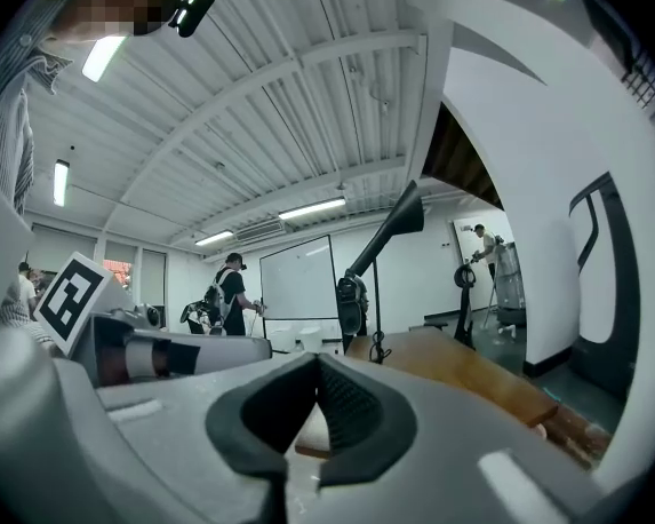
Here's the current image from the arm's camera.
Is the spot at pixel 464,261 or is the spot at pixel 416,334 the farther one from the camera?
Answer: spot at pixel 464,261
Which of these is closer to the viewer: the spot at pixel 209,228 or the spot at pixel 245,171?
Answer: spot at pixel 245,171
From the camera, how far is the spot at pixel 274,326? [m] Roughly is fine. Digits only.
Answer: 4.0
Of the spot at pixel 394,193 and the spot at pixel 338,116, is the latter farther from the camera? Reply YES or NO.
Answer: NO
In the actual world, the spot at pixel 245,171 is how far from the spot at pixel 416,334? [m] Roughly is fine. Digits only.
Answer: 2.8
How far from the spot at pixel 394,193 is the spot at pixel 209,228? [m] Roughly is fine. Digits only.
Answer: 4.0
